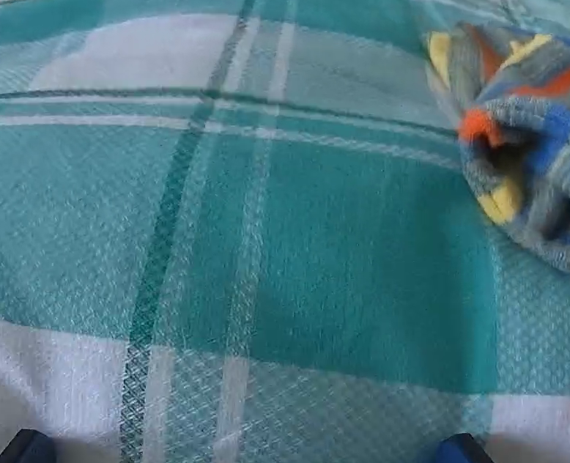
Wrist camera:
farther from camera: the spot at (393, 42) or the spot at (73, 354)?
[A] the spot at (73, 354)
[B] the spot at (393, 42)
[B] the spot at (393, 42)
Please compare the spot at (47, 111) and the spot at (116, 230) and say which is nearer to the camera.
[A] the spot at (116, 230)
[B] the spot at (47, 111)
[A] the spot at (116, 230)
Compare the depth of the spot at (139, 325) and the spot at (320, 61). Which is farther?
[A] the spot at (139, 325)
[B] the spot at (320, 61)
[B] the spot at (320, 61)
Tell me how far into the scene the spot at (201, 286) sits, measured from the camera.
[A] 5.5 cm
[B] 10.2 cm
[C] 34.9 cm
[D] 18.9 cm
[B] 10.2 cm
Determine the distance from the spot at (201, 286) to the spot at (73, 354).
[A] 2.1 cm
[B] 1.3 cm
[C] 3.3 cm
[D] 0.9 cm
[C] 3.3 cm
